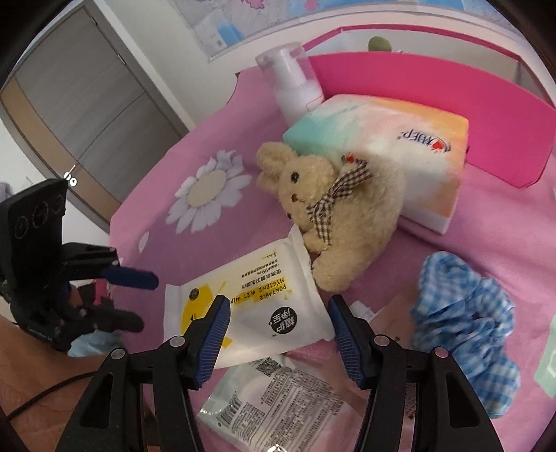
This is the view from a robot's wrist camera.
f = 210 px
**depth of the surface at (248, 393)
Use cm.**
10.2 centimetres

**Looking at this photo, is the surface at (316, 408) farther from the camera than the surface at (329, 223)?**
no

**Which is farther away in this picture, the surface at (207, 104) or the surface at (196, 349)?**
the surface at (207, 104)

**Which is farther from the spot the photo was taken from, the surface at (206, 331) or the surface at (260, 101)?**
the surface at (260, 101)

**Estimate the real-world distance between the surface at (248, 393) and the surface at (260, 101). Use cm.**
45.9 centimetres

